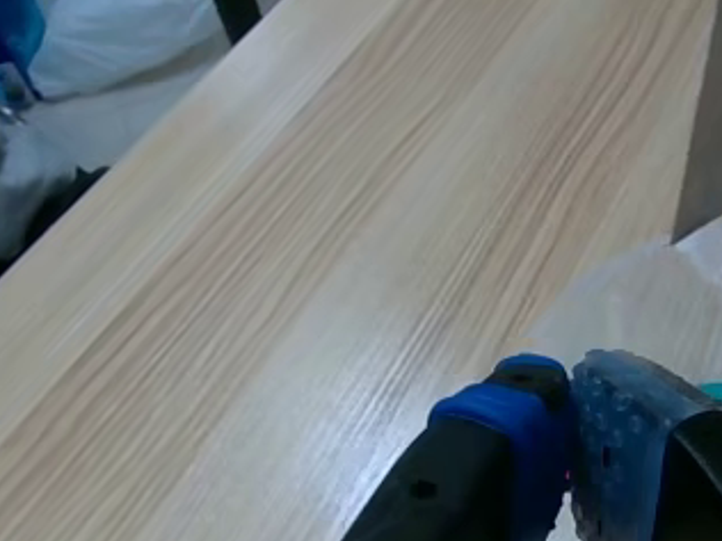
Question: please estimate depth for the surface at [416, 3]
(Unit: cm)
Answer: 50.8 cm or so.

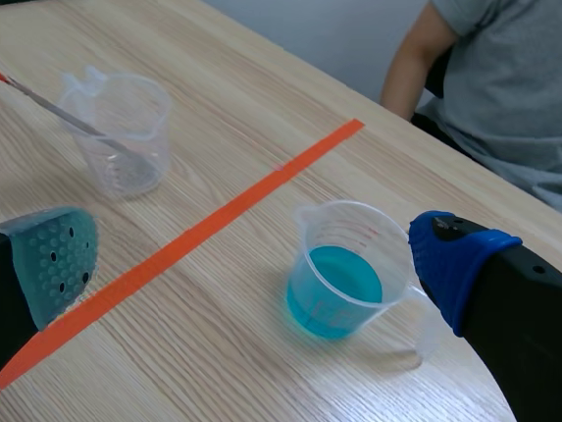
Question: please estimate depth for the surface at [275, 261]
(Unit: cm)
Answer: 36.5 cm or so.

